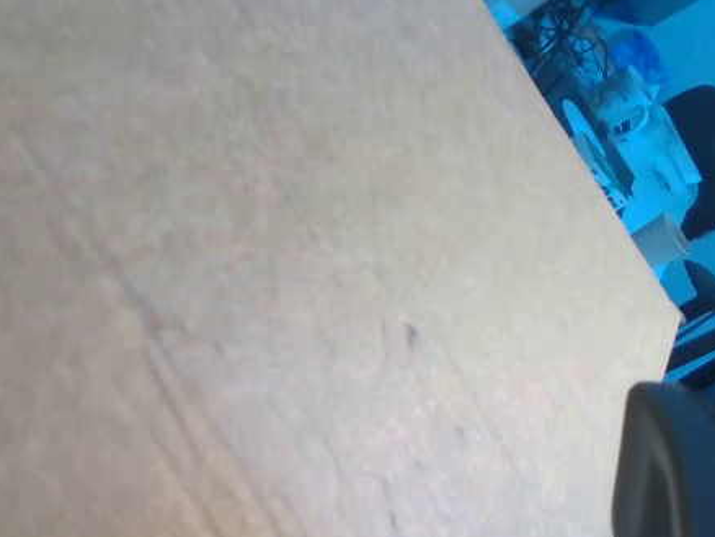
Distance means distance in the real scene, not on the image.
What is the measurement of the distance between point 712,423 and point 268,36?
0.143m

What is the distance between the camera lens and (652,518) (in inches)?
4.03

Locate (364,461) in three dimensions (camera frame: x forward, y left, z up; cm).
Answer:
(17.4, -0.1, -3.4)

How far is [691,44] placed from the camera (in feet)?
8.258

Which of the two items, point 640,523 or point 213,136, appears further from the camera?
point 213,136

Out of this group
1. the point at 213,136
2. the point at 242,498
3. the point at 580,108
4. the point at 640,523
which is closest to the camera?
the point at 640,523

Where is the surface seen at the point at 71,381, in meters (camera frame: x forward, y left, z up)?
(0.130, 0.038, -0.015)

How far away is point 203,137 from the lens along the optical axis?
18.0 centimetres

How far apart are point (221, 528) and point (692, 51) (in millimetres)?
2594

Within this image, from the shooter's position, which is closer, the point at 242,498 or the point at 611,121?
the point at 242,498

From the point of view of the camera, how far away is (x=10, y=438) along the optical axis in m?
0.119

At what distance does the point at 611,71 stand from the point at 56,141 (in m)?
2.163

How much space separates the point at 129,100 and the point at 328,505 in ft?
0.248

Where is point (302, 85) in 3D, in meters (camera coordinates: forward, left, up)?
(0.219, 0.012, 0.041)

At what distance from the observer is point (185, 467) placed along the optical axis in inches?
5.50

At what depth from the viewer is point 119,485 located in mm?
129

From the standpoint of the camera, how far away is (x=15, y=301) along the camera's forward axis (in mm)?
129

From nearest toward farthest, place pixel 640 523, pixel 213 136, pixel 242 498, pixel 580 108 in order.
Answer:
pixel 640 523, pixel 242 498, pixel 213 136, pixel 580 108

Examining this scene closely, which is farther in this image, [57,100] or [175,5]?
[175,5]

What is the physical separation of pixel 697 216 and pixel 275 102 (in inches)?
98.18

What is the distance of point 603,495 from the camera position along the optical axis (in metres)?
0.247

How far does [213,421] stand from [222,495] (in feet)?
0.037

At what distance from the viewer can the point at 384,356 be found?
195 mm
